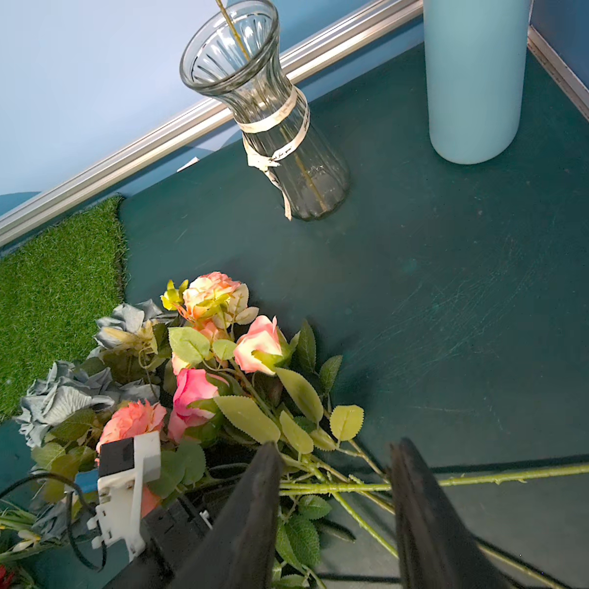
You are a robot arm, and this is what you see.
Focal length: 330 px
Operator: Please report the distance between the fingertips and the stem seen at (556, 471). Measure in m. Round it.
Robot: 0.28
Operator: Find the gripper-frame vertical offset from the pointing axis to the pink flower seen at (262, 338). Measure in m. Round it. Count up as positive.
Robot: -0.13
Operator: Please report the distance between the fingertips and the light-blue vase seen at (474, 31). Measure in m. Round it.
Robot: 0.32
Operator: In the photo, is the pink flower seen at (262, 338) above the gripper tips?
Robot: yes
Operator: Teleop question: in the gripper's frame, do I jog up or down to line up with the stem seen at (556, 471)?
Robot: down
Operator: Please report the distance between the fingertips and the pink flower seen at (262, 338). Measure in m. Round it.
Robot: 0.29
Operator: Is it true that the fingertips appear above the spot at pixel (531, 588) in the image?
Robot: yes
